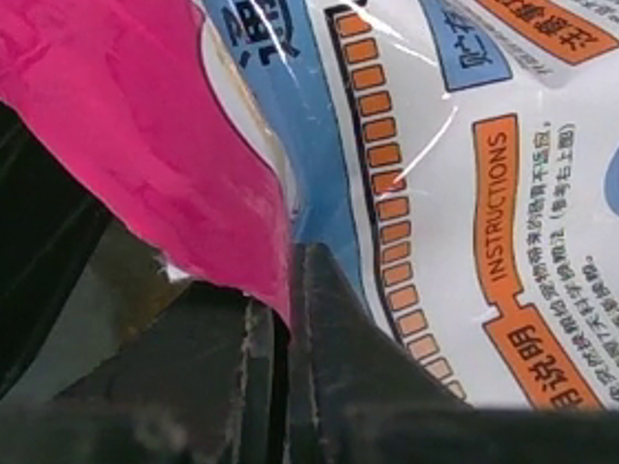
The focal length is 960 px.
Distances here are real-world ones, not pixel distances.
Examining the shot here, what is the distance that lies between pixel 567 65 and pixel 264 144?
0.207 ft

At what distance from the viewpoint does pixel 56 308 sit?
0.175 meters

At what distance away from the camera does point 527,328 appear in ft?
0.512

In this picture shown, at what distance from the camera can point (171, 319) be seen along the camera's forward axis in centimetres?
11.1

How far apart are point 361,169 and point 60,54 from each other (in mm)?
48

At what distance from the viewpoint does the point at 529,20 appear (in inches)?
6.52

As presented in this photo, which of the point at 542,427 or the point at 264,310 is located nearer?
the point at 542,427

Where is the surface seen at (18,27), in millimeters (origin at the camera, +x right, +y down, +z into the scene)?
(-40, -28, 128)

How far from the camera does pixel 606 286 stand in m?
0.162

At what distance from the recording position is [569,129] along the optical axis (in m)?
0.160

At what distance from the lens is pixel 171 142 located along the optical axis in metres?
0.119

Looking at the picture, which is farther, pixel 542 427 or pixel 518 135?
pixel 518 135

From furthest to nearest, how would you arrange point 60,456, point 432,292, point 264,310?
point 432,292 > point 264,310 > point 60,456

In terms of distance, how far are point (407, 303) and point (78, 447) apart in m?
0.117

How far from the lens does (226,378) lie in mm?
92

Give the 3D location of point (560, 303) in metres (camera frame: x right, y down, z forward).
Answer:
(0.041, 0.012, 0.158)

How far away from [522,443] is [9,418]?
0.019m

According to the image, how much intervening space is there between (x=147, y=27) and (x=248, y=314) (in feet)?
0.153

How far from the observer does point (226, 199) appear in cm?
11.6

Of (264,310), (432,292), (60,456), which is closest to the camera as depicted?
(60,456)

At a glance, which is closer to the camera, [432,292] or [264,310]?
[264,310]

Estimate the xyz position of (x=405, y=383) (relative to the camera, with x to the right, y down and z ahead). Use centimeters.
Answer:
(0.9, 1.4, 9.1)

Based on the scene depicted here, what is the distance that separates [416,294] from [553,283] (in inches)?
0.99
